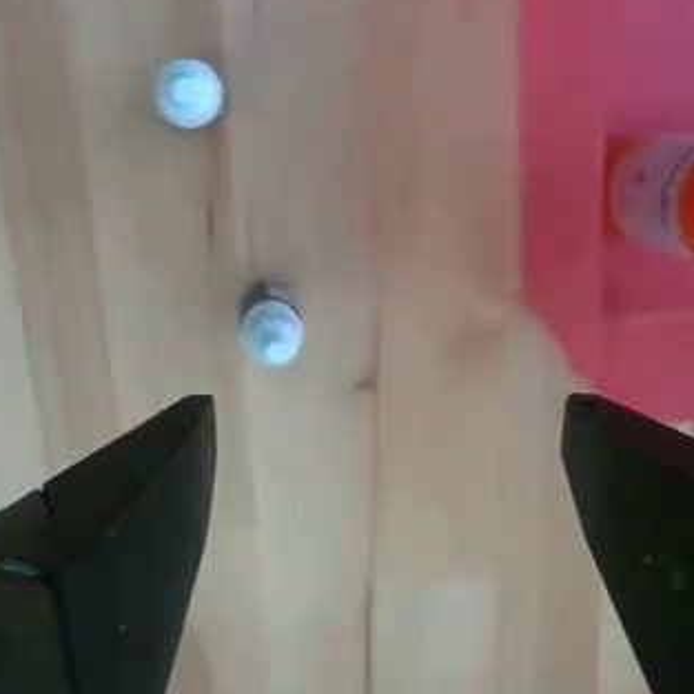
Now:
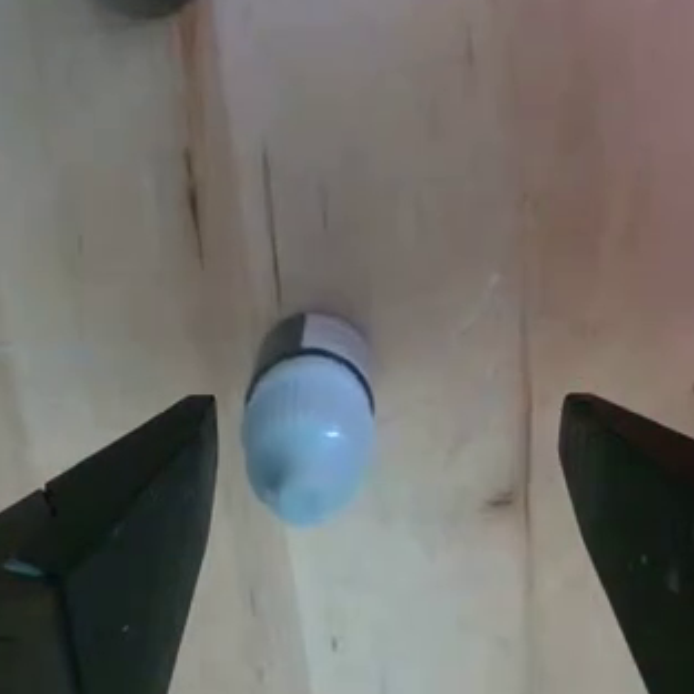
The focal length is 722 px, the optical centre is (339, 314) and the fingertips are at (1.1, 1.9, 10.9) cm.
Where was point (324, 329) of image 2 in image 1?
[277, 286]
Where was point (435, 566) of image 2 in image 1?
[326, 424]
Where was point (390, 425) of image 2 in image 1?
[304, 340]
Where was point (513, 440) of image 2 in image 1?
[369, 348]
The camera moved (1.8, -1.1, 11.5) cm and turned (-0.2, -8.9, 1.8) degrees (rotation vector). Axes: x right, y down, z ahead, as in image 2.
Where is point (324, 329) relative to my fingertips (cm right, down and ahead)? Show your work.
In image 1: (277, 286)
Lens distortion: small
With the camera's turn undone = (277, 286) rotated by (0.2, 8.9, -1.8) degrees = (388, 284)
Shift in x = 388 - 324 = 64 px
Pixels from centre = 388 - 339 = 49 px
Depth = (focal length × move right - pixels from centre × move ahead) / shift = (722 × 1.8 - 49 × 11.5) / 64 = (1299.6 - 563.5) / 64 = 736.1 / 64 = 11.5 cm
Right of the camera = (x - centre x) × depth / focal length = (324 - 339) × 11.5 / 722 = -0.2 cm
Down from the camera = (y - centre y) × depth / focal length = (329 - 314) × 11.5 / 722 = 0.2 cm
Offset = (right, down, depth) - fingertips = (-0.2, 0.2, 11.5) - (1.1, 1.9, 10.9) = (-1.3, -1.7, 0.6) cm
Between the fingers? maybe
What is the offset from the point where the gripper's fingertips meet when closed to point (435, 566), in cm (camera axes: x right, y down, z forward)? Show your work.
In image 1: (326, 424)
Lens distortion: small
With the camera's turn undone = (326, 424) rotated by (0.2, 8.9, -1.8) degrees = (442, 421)
Shift in y = 421 - 566 = -145 px
Pixels from centre = 421 - 314 = 107 px
Depth = (focal length × move down - pixels from centre × move ahead) / shift = (722 × (-1.1) - 107 × 11.5) / (-145) = (-794.2 - 1230.5) / (-145) = -2024.7 / (-145) = 14.0 cm
Right of the camera = (x - centre x) × depth / focal length = (435 - 339) × 14.0 / 722 = 1.9 cm
Down from the camera = (y - centre y) × depth / focal length = (566 - 314) × 14.0 / 722 = 4.9 cm
Offset = (right, down, depth) - fingertips = (1.9, 4.9, 14.0) - (1.1, 1.9, 10.9) = (0.8, 3.0, 3.1) cm
Between the fingers? no
